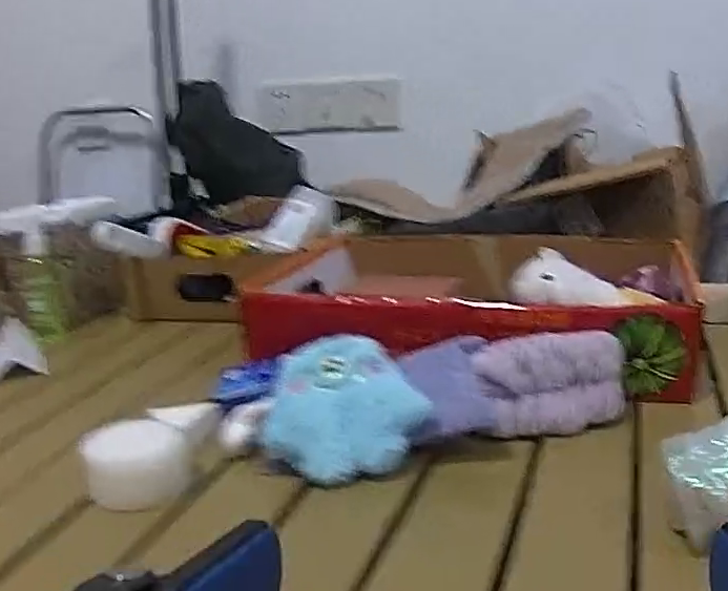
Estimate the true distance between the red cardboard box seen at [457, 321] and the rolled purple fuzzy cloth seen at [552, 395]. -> 3.5 in.
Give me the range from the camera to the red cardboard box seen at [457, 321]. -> 20.2 in.
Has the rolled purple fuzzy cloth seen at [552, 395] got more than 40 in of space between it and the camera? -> No.
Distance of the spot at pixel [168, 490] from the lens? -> 16.1 in.
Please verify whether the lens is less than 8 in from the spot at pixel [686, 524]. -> No.
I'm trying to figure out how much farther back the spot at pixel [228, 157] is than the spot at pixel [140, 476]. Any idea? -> 29.0 in.
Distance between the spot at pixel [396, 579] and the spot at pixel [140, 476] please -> 6.1 in.
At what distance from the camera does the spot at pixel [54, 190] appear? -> 59.8 in.
